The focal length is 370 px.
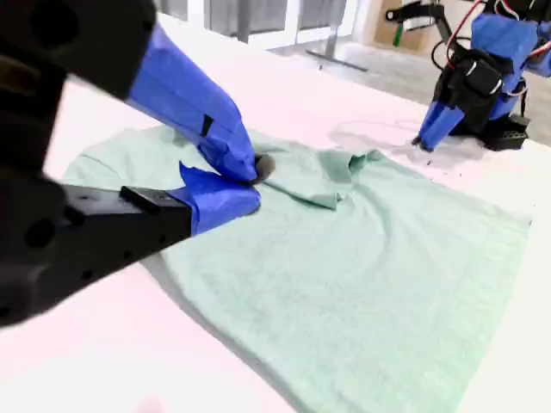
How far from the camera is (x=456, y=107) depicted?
312 mm
